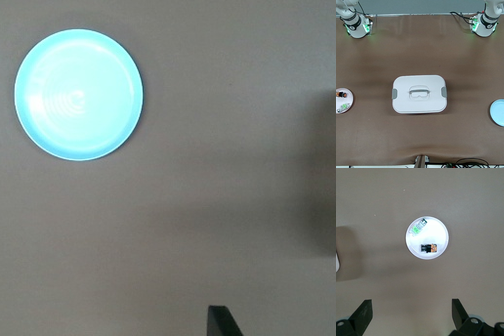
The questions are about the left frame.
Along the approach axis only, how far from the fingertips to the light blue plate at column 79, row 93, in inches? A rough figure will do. 16 in
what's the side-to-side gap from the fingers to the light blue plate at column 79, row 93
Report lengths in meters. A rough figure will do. left 0.05 m
